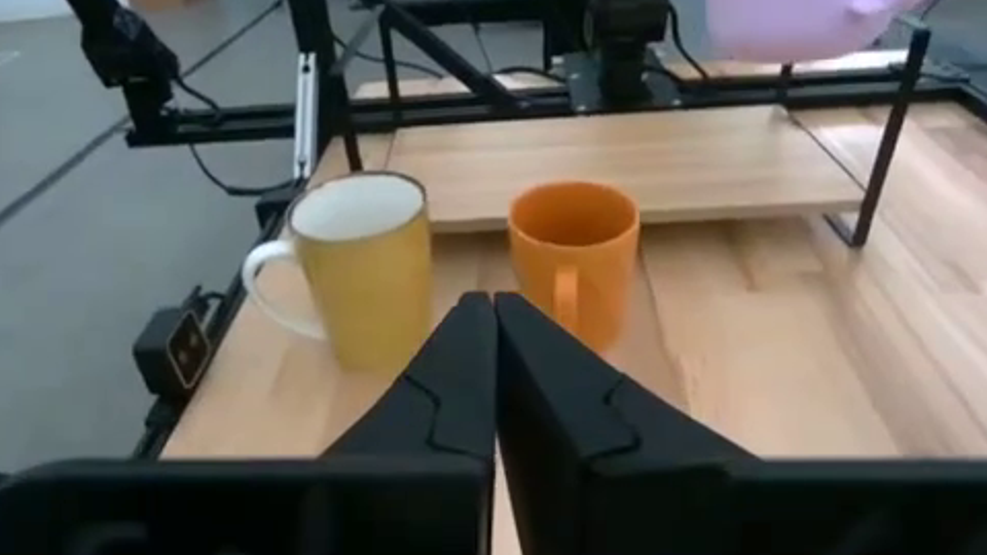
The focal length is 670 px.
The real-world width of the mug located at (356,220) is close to 117 mm.
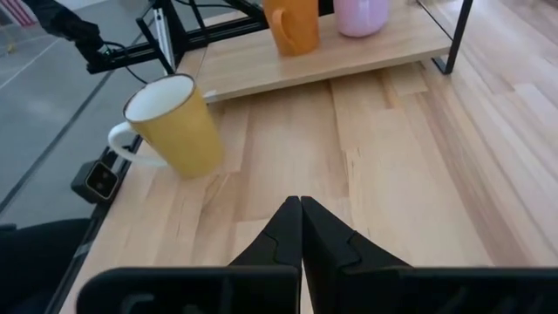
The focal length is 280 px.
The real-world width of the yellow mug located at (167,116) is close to 129 mm.
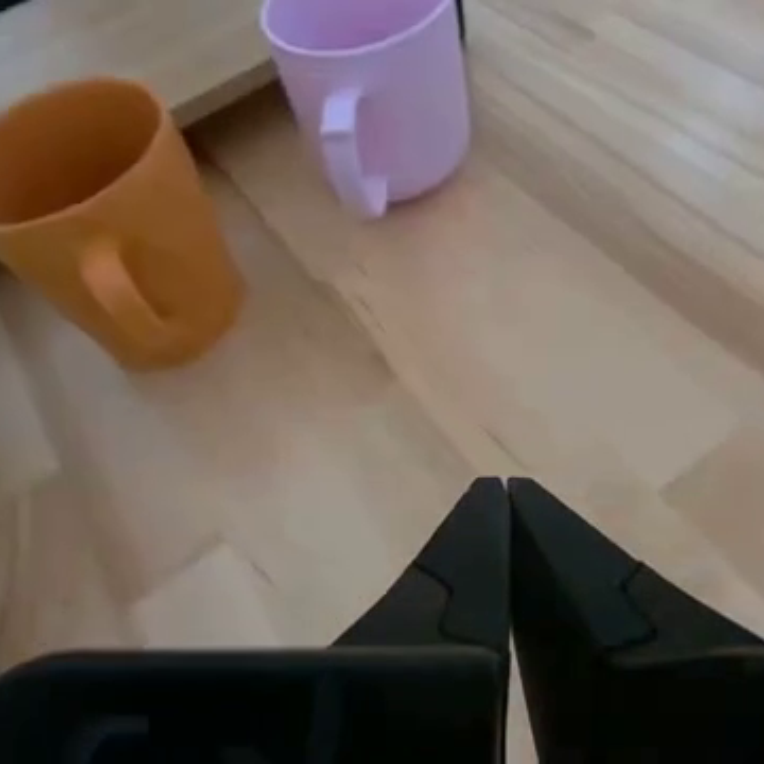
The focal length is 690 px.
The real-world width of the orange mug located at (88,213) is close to 76 mm.
